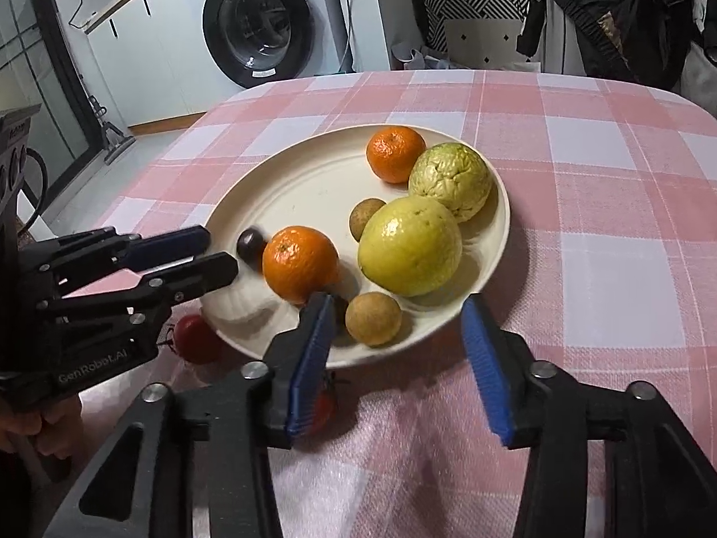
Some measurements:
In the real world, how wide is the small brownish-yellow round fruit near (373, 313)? About 25 mm.
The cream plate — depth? The camera is 267 mm from the cream plate.
